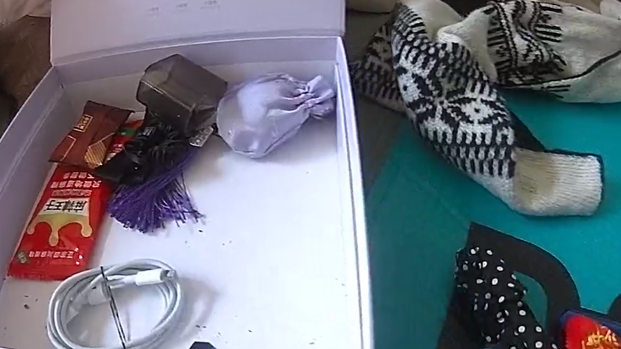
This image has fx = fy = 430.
The maximum extent of the lilac pouch is roughly 7.3 centimeters.
